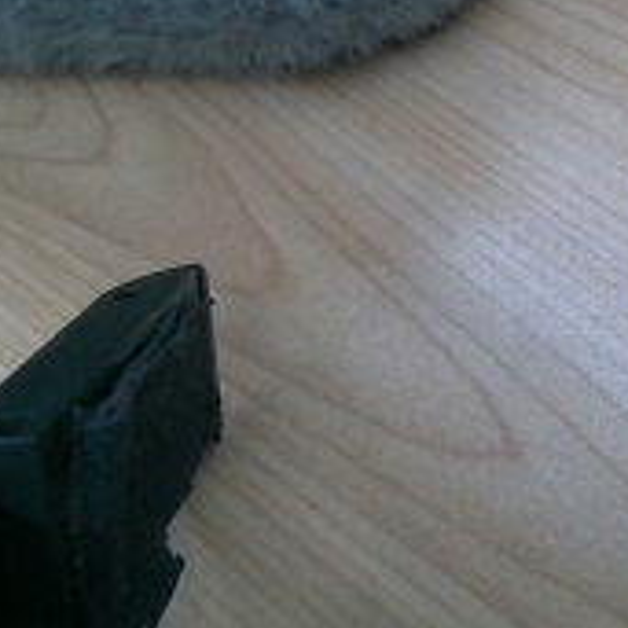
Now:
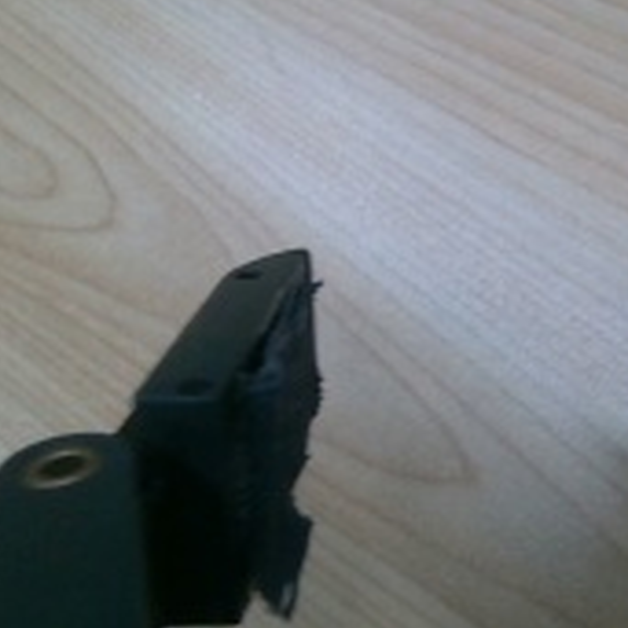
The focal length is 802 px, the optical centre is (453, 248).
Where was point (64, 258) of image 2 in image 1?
[50, 193]
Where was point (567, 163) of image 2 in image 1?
[626, 94]
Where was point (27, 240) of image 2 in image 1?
[10, 173]
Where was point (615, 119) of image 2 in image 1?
out of view
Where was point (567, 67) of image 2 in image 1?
out of view
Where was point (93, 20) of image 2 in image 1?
out of view
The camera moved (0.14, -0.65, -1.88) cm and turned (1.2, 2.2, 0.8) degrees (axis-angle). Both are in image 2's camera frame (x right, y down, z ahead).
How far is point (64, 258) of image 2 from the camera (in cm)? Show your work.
Same point in image 1: (50, 193)
Lens distortion: small
With the camera's turn undone = (50, 193) rotated by (-1.2, -2.2, -0.8) degrees = (11, 215)
Disparity in x = 11 - 64 = -53 px
Pixels from centre = 11 - 453 = -442 px
Depth = (focal length * move right - pixels from centre * move ahead) / disparity = (802 * 0.14 - (-442) * (-1.88)) / (-53) = (112.28 - 830.96) / (-53) = -718.68 / (-53) = 13.6 cm
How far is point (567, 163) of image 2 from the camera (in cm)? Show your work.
Same point in image 1: (626, 94)
Lens distortion: small
With the camera's turn undone = (626, 94) rotated by (-1.2, -2.2, -0.8) degrees = (591, 110)
Disparity in y = 110 - 163 = -53 px
Pixels from centre = 110 - 248 = -138 px
Depth = (focal length * move down - pixels from centre * move ahead) / disparity = (802 * (-0.65) - (-138) * (-1.88)) / (-53) = (-521.3 - 259.44) / (-53) = -780.74 / (-53) = 14.7 cm
